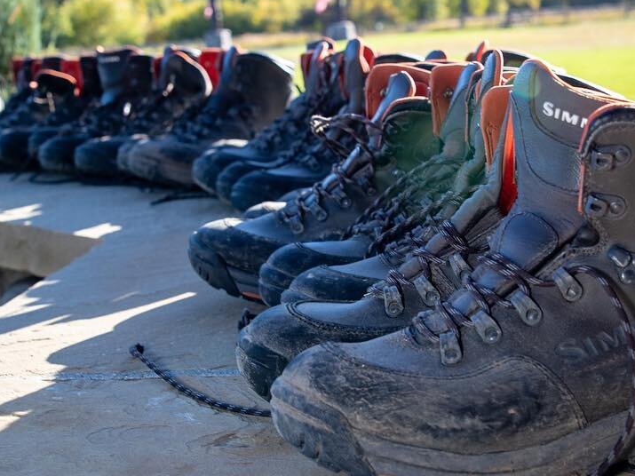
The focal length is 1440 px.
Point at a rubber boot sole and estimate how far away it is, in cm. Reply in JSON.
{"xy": [553, 462], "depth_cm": 79.3}
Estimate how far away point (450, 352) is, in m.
0.80
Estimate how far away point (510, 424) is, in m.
0.78
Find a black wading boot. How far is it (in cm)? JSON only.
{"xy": [564, 320], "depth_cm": 80.7}
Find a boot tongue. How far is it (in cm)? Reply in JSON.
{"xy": [547, 150], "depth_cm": 84.9}
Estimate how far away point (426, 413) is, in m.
0.78
